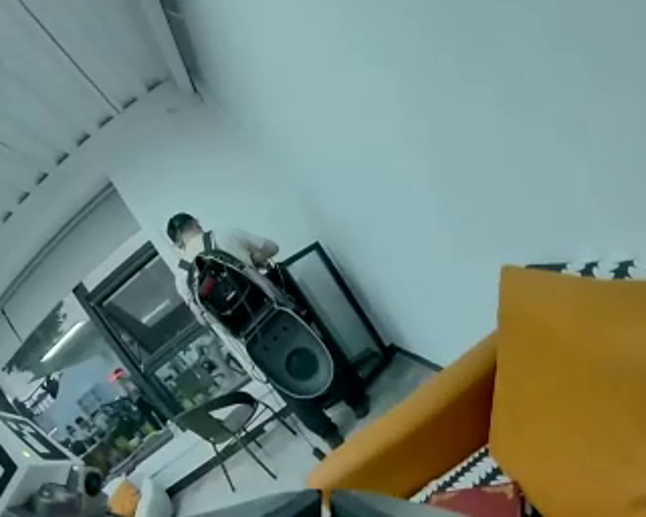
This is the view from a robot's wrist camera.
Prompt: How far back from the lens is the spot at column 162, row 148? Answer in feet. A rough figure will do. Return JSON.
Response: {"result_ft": 6}

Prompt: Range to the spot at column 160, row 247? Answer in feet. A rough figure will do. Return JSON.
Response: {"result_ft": 6}

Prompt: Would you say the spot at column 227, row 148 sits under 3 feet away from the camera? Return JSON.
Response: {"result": false}

